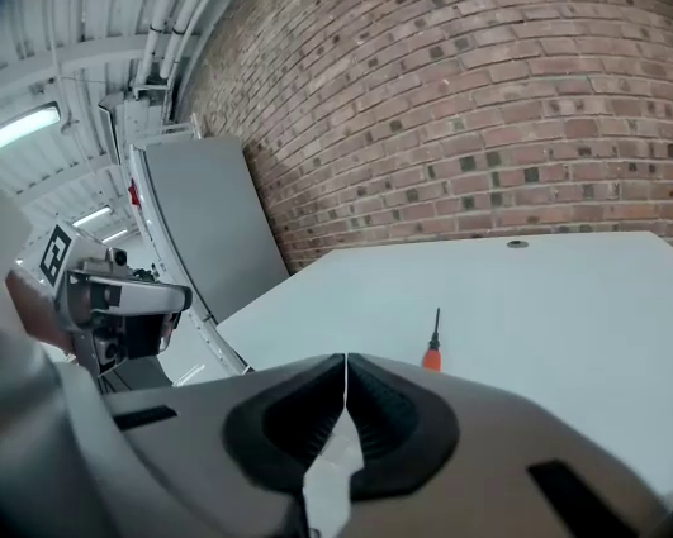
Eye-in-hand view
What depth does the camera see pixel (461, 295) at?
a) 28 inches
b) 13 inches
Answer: b
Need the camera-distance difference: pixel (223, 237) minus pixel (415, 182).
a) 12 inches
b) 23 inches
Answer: a
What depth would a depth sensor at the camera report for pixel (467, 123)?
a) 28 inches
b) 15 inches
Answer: b
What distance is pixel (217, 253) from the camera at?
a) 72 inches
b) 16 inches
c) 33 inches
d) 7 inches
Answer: c
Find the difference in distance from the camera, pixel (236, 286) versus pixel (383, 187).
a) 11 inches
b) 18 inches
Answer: a
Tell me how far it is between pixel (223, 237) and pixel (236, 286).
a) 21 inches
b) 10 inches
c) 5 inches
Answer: b
